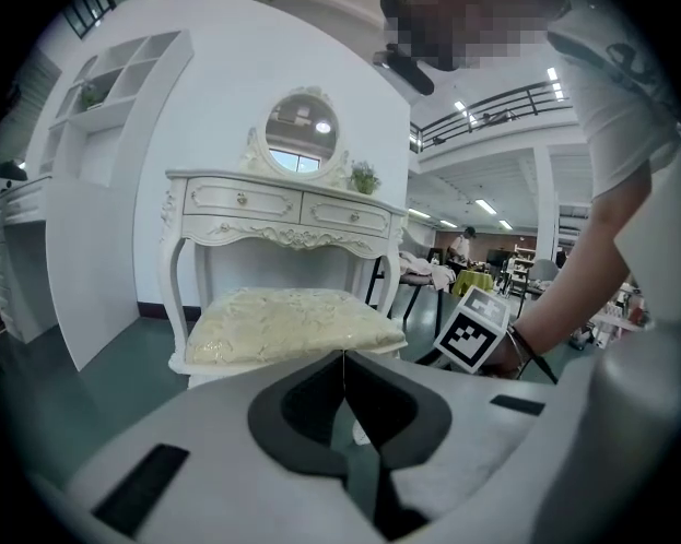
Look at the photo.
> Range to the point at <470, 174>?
It's about 280.0 centimetres away.
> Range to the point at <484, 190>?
It's about 334.9 centimetres away.
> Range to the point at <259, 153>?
It's about 74.6 centimetres away.
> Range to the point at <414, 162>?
It's about 308.2 centimetres away.
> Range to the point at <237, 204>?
It's about 45.7 centimetres away.
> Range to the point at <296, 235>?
It's about 56.7 centimetres away.
